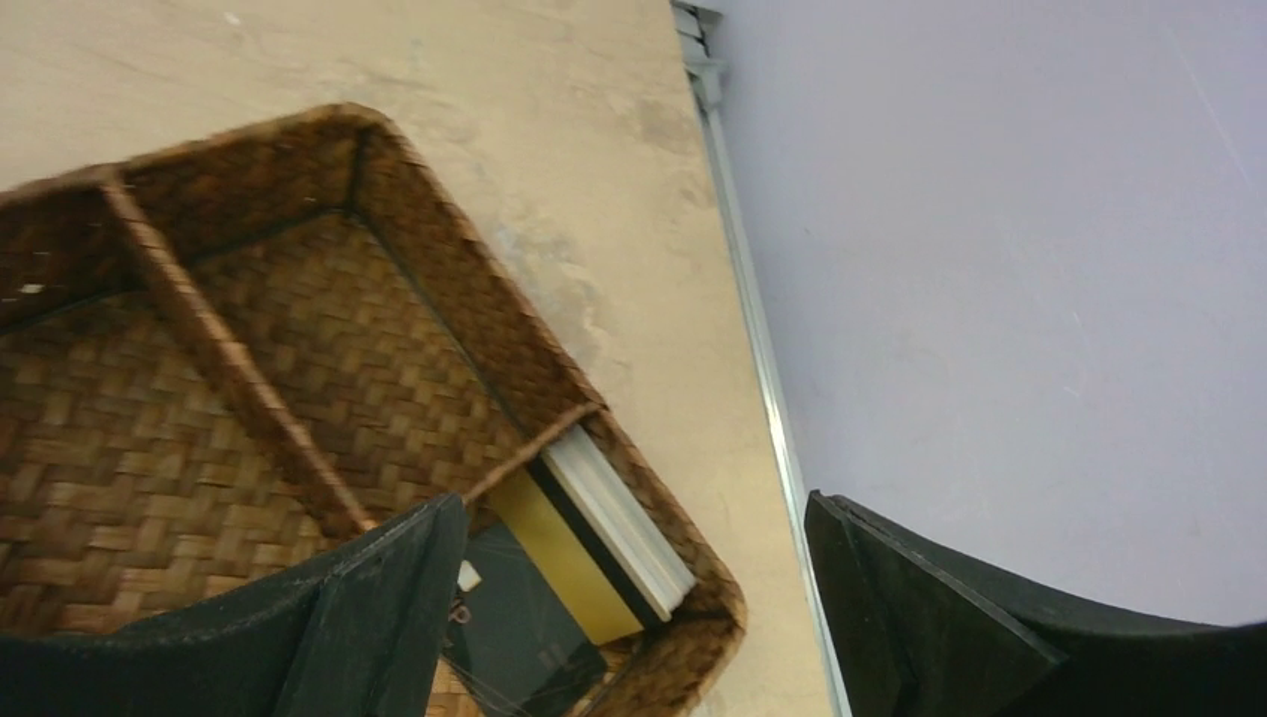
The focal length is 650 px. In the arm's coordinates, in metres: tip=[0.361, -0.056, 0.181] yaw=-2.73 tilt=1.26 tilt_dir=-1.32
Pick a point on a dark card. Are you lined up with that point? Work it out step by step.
Dark card: pixel (514, 635)
Where the gripper would land if it went straight down: (469, 608)
Offset right in the image ≈ 0.020 m
Offset up in the image ≈ -0.009 m
Image right, in the arm's axes = (cos(yaw), sin(yaw)) = (cos(-2.73), sin(-2.73)) = (-0.916, -0.400)
Image up, in the arm's axes = (-sin(yaw), cos(yaw)) = (0.400, -0.916)
Move = offset right × image right + offset up × image up = 0.020 × (-0.916, -0.400) + (-0.009) × (0.400, -0.916) = (-0.022, 0.000) m
Target = tip + move = (0.361, -0.056) + (-0.022, 0.000) = (0.339, -0.056) m
Distance to move = √((-0.022)² + 0.000²) = 0.022 m
Lined up (within 0.02 m)? 0.022 ≥ 0.02, so no
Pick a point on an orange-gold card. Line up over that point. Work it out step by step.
Orange-gold card: pixel (565, 560)
Where the gripper would land if it went straight down: (469, 608)
Offset right in the image ≈ 0.035 m
Offset up in the image ≈ 0.020 m
Image right, in the arm's axes = (cos(yaw), sin(yaw)) = (cos(-2.73), sin(-2.73)) = (-0.916, -0.400)
Image up, in the arm's axes = (-sin(yaw), cos(yaw)) = (0.400, -0.916)
Move = offset right × image right + offset up × image up = 0.035 × (-0.916, -0.400) + 0.020 × (0.400, -0.916) = (-0.024, -0.032) m
Target = tip + move = (0.361, -0.056) + (-0.024, -0.032) = (0.337, -0.088) m
Distance to move = √((-0.024)² + (-0.032)²) = 0.040 m
Lined up before moving (within 0.02 m)? 0.040 ≥ 0.02, so no
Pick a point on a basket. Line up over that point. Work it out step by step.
Basket: pixel (435, 241)
Where the gripper would land if it went straight down: (469, 608)
Offset right in the image ≈ -0.042 m
Offset up in the image ≈ 0.141 m
Image right, in the arm's axes = (cos(yaw), sin(yaw)) = (cos(-2.73), sin(-2.73)) = (-0.916, -0.400)
Image up, in the arm's axes = (-sin(yaw), cos(yaw)) = (0.400, -0.916)
Move = offset right × image right + offset up × image up = -0.042 × (-0.916, -0.400) + 0.141 × (0.400, -0.916) = (0.095, -0.112) m
Target = tip + move = (0.361, -0.056) + (0.095, -0.112) = (0.456, -0.168) m
Distance to move = √(0.095² + (-0.112)²) = 0.147 m
Lined up before moving (within 0.02 m)? 0.147 ≥ 0.02, so no
